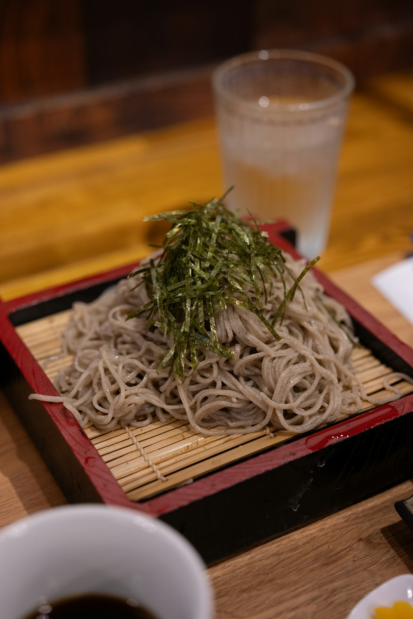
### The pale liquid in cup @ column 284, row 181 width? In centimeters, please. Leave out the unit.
6.4

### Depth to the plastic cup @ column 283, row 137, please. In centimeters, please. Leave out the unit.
54.3

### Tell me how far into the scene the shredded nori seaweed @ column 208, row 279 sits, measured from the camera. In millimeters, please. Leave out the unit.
432

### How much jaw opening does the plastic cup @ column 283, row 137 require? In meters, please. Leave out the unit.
0.067

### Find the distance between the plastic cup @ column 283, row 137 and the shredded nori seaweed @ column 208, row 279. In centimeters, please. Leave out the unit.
14.1

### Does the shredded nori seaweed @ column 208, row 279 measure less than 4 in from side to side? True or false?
true

